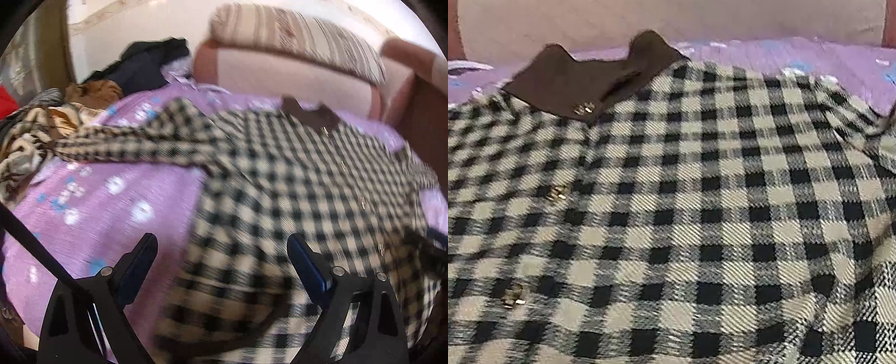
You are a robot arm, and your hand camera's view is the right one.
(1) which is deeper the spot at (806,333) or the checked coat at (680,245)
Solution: The checked coat at (680,245).
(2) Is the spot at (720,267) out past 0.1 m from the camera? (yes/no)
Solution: yes
